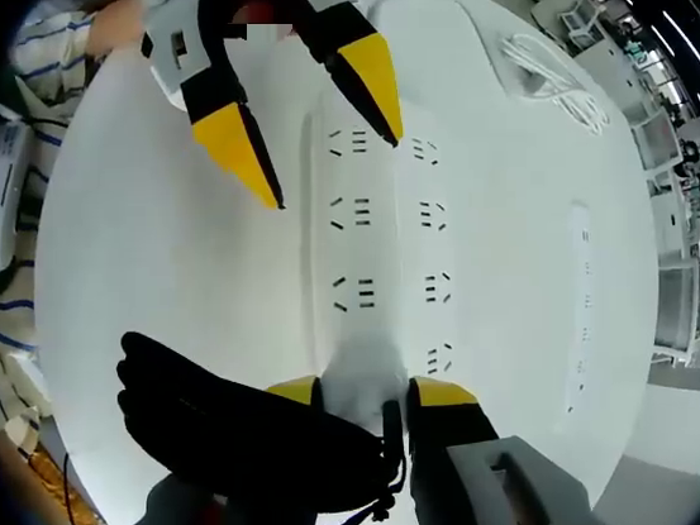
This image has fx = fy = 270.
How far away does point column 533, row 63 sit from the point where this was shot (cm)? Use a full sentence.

The z-distance from the camera to point column 533, row 63 is 21.1 centimeters.

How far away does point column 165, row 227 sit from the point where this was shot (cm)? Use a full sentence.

The z-distance from the camera to point column 165, row 227 is 14.8 centimeters.

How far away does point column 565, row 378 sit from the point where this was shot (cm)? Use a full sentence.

The z-distance from the camera to point column 565, row 378 is 22.0 centimeters.

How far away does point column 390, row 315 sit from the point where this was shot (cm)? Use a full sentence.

The z-distance from the camera to point column 390, row 315 is 14.4 centimeters.

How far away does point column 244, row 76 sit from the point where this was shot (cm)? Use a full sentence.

The z-distance from the camera to point column 244, row 76 is 16.6 centimeters.

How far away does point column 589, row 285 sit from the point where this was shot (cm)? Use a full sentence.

The z-distance from the camera to point column 589, row 285 is 23.8 centimeters.

